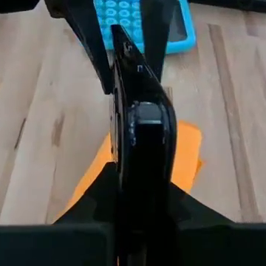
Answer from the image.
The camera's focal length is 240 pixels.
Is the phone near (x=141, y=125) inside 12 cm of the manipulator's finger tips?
yes

